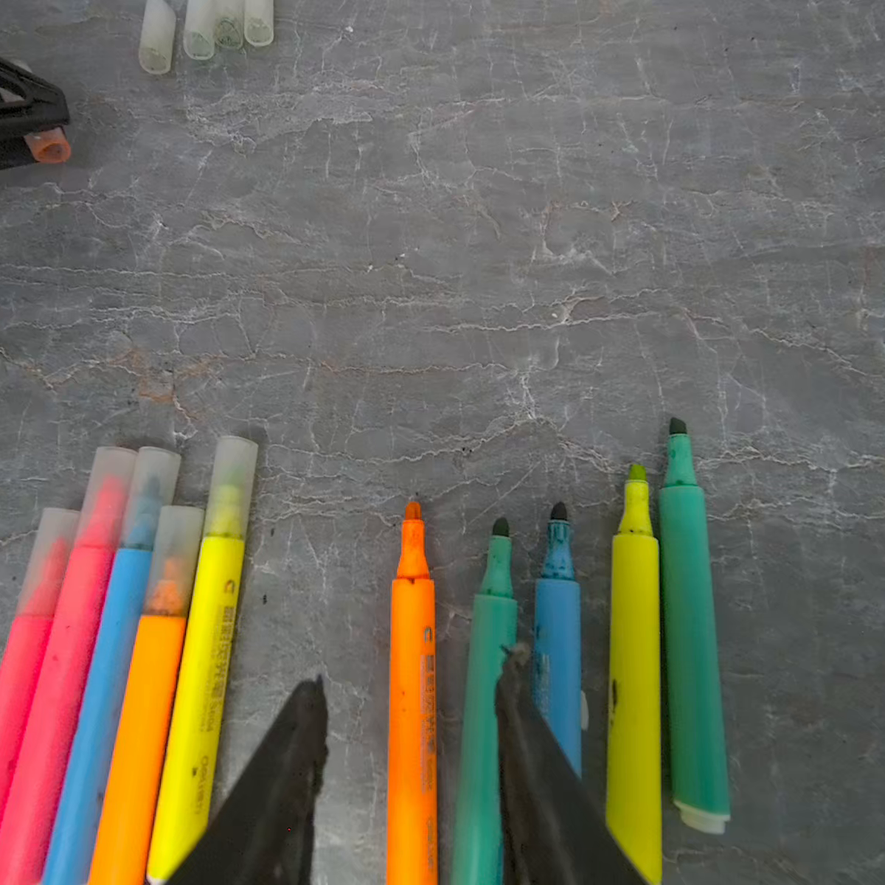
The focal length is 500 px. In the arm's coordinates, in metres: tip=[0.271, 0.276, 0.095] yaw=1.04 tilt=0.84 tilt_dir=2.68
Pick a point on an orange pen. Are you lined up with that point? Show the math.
Orange pen: at (411, 651)
Spot straight below the gripper: (416, 678)
Error right in the picture ≈ -0.002 m
Error up in the picture ≈ 0.007 m
Picture right, in the arm's axes = (cos(yaw), sin(yaw)) = (cos(1.04), sin(1.04)) = (0.506, 0.862)
Picture up, in the arm's axes = (-sin(yaw), cos(yaw)) = (-0.862, 0.506)
Move = error right × picture right + error up × picture up = -0.002 × (0.506, 0.862) + 0.007 × (-0.862, 0.506) = (-0.007, 0.002) m
Target = tip + move = (0.271, 0.276) + (-0.007, 0.002) = (0.264, 0.278) m
Distance to move = √((-0.007)² + 0.002²) = 0.007 m
Lined up (within 0.02 m)? 0.007 < 0.02, so yes
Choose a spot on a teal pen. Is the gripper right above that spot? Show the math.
Teal pen: at (487, 613)
Spot straight below the gripper: (416, 678)
Error right in the picture ≈ 0.023 m
Error up in the picture ≈ 0.018 m
Picture right, in the arm's axes = (cos(yaw), sin(yaw)) = (cos(1.04), sin(1.04)) = (0.506, 0.862)
Picture up, in the arm's axes = (-sin(yaw), cos(yaw)) = (-0.862, 0.506)
Move = error right × picture right + error up × picture up = 0.023 × (0.506, 0.862) + 0.018 × (-0.862, 0.506) = (-0.004, 0.029) m
Target = tip + move = (0.271, 0.276) + (-0.004, 0.029) = (0.267, 0.305) m
Distance to move = √((-0.004)² + 0.029²) = 0.029 m
Lined up (within 0.02 m)? 0.029 ≥ 0.02, so no
